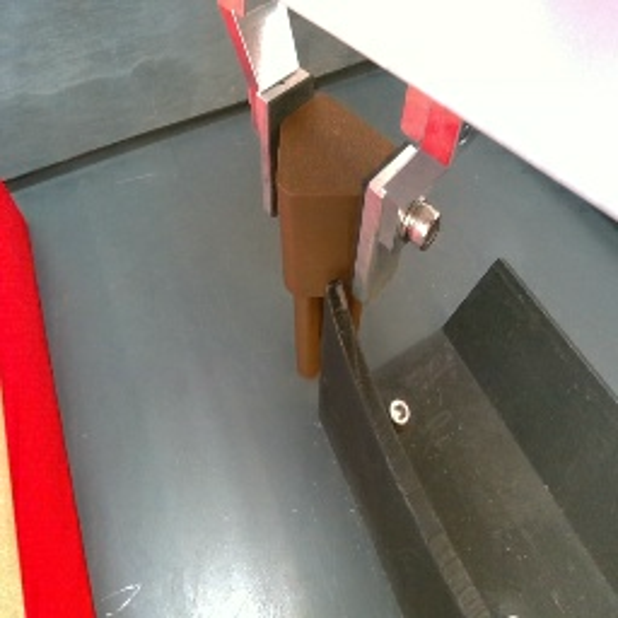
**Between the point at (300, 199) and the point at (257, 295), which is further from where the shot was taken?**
point at (257, 295)

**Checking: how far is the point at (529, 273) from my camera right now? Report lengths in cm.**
23.4

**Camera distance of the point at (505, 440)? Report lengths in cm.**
17.7

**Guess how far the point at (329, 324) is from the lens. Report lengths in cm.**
14.1

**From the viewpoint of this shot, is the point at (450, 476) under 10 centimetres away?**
No

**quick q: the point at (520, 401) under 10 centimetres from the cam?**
No

